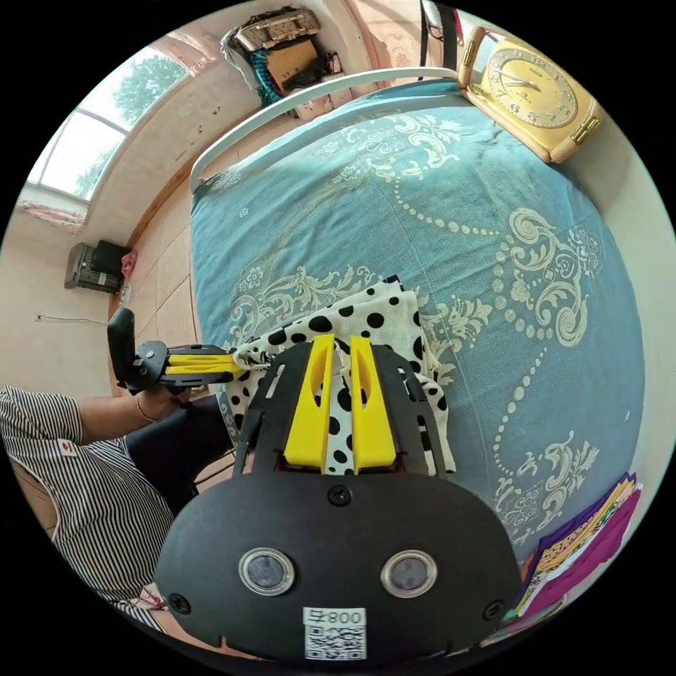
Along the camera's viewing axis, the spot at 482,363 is 22.6 cm out.
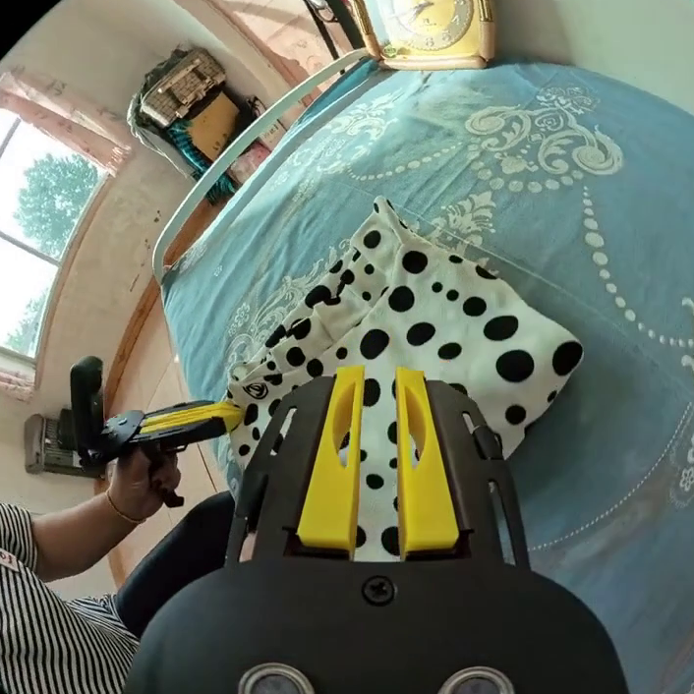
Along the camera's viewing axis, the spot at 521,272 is 22.4 cm out.
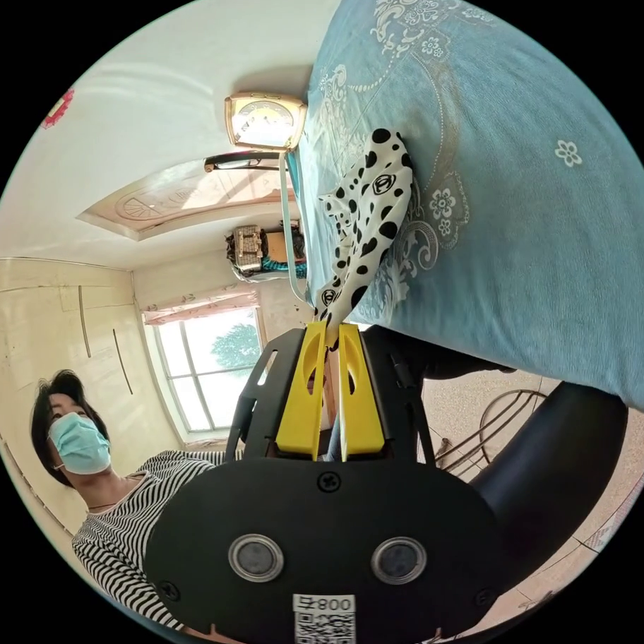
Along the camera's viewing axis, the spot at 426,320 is 22.8 cm out.
